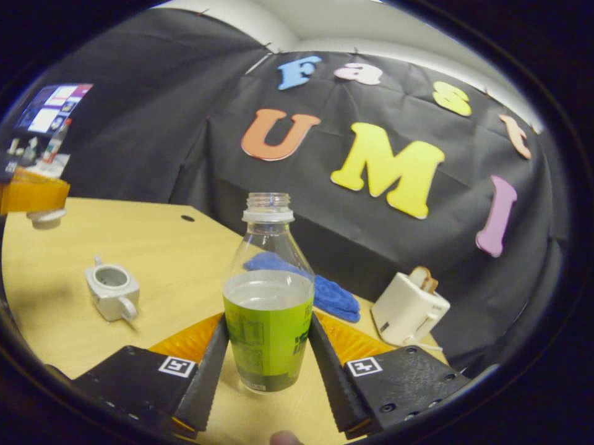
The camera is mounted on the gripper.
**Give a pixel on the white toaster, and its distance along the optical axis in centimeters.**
409,307, 34.0 cm

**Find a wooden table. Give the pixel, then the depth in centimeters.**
164,246, 39.3 cm

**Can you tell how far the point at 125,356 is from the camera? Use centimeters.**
4.3 cm or so.

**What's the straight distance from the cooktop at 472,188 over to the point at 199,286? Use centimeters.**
I can't see the cooktop here.

